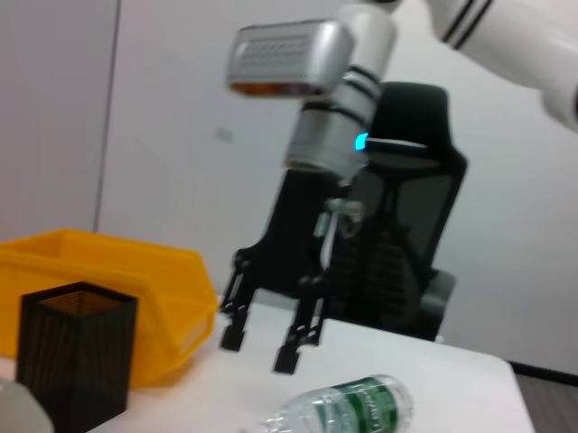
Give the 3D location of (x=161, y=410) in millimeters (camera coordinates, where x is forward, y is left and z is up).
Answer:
(492, 108, -171)

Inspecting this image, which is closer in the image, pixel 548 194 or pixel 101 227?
pixel 101 227

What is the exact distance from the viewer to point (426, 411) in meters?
0.560

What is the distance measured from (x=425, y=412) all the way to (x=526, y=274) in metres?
1.969

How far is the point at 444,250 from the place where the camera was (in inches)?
87.74

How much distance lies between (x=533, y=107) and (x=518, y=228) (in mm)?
490

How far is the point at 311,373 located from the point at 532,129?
1.947 m

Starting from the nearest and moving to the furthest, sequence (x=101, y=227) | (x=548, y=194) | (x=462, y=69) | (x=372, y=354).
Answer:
1. (x=372, y=354)
2. (x=101, y=227)
3. (x=462, y=69)
4. (x=548, y=194)

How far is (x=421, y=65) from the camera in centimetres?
176.7

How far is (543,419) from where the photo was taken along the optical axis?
6.574 ft

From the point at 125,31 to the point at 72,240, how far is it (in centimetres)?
36.3

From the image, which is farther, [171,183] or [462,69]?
[462,69]

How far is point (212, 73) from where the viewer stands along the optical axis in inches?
34.53

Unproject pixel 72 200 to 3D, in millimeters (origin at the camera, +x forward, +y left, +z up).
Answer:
(769, 291, 25)

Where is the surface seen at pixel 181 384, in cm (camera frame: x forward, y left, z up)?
(53.9, 9.8, -16.2)

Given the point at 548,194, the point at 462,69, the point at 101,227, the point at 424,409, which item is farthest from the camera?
the point at 548,194

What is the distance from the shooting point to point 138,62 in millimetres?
862

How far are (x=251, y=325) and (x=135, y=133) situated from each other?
392 mm

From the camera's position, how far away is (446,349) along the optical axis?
723 millimetres

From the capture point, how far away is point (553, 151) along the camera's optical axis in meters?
2.215

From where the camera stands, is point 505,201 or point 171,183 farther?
point 505,201

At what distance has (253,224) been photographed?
91.3 cm

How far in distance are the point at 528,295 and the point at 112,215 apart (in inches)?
78.06
